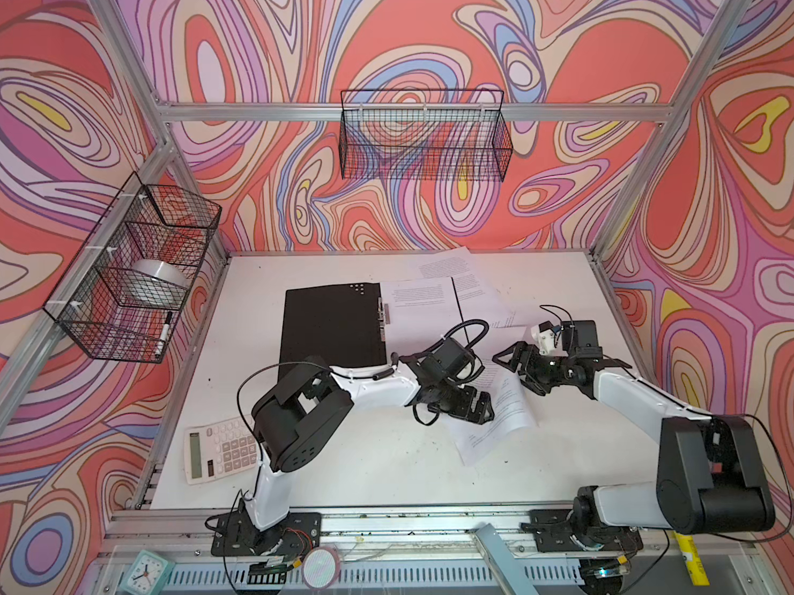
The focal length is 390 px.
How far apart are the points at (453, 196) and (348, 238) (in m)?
0.346
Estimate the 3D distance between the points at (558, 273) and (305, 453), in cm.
97.1
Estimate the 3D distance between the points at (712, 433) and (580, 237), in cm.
88.4
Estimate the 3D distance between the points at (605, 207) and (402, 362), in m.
0.876
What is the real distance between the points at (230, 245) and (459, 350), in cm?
86.3
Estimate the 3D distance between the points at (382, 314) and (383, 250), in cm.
28.3
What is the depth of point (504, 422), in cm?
82.3
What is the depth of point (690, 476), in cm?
43.8
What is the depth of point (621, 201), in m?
1.133
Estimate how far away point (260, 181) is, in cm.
108.3
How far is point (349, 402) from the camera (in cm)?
49.5
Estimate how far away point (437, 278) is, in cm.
117.9
